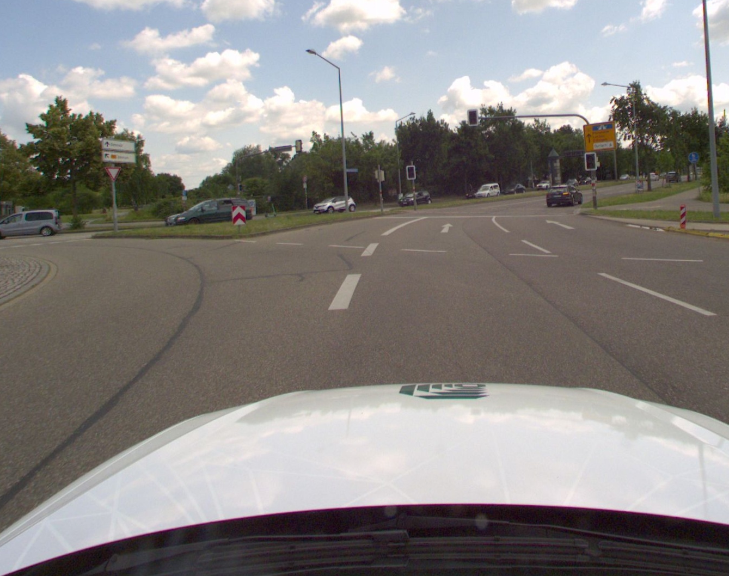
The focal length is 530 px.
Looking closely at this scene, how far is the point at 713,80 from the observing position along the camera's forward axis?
15.4 metres

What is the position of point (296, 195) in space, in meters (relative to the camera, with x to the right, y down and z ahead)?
(-6.98, -9.85, 57.23)

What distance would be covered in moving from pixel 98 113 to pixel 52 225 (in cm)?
1146

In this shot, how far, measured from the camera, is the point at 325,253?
1375cm

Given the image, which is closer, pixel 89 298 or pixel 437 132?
pixel 89 298

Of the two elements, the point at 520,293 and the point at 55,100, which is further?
the point at 55,100

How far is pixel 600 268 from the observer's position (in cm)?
871

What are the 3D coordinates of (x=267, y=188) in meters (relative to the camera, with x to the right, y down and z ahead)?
(-9.94, -10.51, 56.57)

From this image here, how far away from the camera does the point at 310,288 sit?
8834mm

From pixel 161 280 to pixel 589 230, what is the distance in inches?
467

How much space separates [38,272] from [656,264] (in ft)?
43.2

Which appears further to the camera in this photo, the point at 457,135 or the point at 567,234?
the point at 457,135

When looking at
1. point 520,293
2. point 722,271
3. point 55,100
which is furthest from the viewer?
point 55,100

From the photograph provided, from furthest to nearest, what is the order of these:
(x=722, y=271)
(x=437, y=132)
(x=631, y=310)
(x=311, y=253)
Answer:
(x=437, y=132) → (x=311, y=253) → (x=722, y=271) → (x=631, y=310)

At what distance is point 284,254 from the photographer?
13954mm

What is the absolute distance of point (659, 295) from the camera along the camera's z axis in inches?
253

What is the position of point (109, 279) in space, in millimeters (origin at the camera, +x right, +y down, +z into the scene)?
(-4974, -259, 11487)

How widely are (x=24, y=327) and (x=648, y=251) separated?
413 inches

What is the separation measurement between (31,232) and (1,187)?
17524 mm

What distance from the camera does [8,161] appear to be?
53508 millimetres

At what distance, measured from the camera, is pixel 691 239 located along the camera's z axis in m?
11.8

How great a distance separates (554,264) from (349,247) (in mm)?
6496

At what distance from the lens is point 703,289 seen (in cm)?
659
